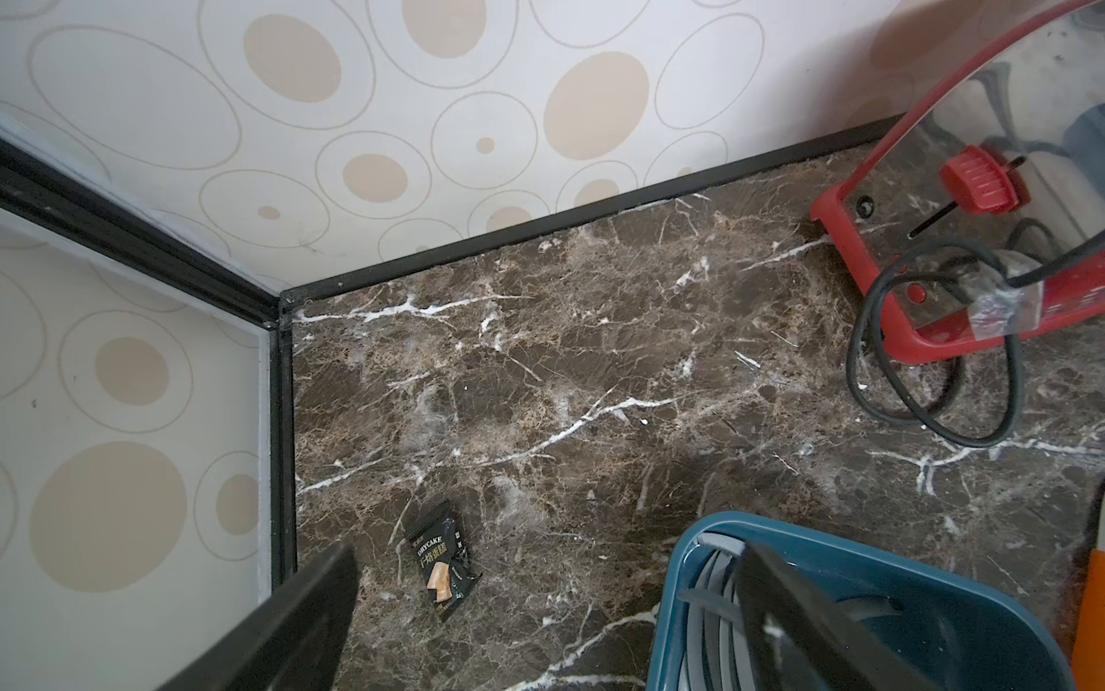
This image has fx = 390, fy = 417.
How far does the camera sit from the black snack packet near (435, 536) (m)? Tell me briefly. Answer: Roughly 0.346 m from the viewpoint.
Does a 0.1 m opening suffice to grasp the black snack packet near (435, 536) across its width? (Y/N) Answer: Y
